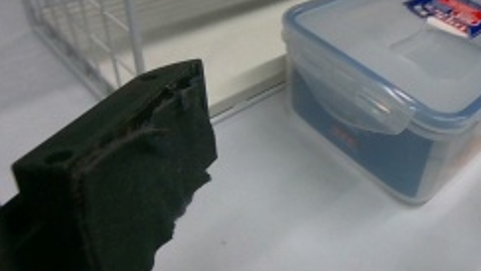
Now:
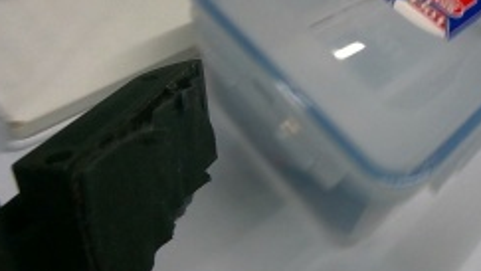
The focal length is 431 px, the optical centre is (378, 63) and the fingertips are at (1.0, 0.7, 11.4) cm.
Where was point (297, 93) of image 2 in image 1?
[368, 71]
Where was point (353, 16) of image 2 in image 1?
[399, 28]
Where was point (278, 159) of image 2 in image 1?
[349, 144]
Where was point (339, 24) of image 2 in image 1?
[390, 33]
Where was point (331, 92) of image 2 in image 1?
[391, 70]
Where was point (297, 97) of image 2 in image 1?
[368, 73]
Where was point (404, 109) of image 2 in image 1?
[447, 79]
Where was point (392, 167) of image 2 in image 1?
[444, 111]
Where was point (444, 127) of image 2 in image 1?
[478, 89]
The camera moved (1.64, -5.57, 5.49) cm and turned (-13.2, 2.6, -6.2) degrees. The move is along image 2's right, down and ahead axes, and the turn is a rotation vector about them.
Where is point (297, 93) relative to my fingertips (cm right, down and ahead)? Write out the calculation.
Same point in image 1: (368, 71)
Lens distortion: small
Corrected for the turn = (368, 71) rotated by (13.2, -2.6, 6.2) degrees = (353, -32)
Shift in y = -32 - 93 = -125 px
Pixels from centre = -32 - 63 = -95 px
Depth = (focal length * move down - pixels from centre * move ahead) / shift = (431 * (-5.57) - (-95) * 5.49) / (-125) = (-2400.67 - (-521.55)) / (-125) = -1879.12 / (-125) = 15.0 cm
Right of the camera = (x - centre x) * depth / focal length = (297 - 378) * 15.0 / 431 = -2.8 cm
Down from the camera = (y - centre y) * depth / focal length = (93 - 63) * 15.0 / 431 = 1.0 cm
From the fingertips = (right, down, depth) - fingertips = (-2.8, 1.0, 15.0) - (1.0, 0.7, 11.4) = (-3.8, 0.3, 3.6) cm
Between the fingers? no
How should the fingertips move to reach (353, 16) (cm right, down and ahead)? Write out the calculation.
Same point in image 1: (399, 28)
Lens distortion: small
Corrected for the turn = (399, 28) rotated by (13.2, -2.6, 6.2) degrees = (389, -74)
Shift in y = -74 - 16 = -90 px
Pixels from centre = -74 - 63 = -137 px
Depth = (focal length * move down - pixels from centre * move ahead) / shift = (431 * (-5.57) - (-137) * 5.49) / (-90) = (-2400.67 - (-752.13)) / (-90) = -1648.54 / (-90) = 18.3 cm
Right of the camera = (x - centre x) * depth / focal length = (353 - 378) * 18.3 / 431 = -1.1 cm
Down from the camera = (y - centre y) * depth / focal length = (16 - 63) * 18.3 / 431 = -2.0 cm
From the fingertips = (right, down, depth) - fingertips = (-1.1, -2.0, 18.3) - (1.0, 0.7, 11.4) = (-2.1, -2.7, 6.9) cm
Between the fingers? no
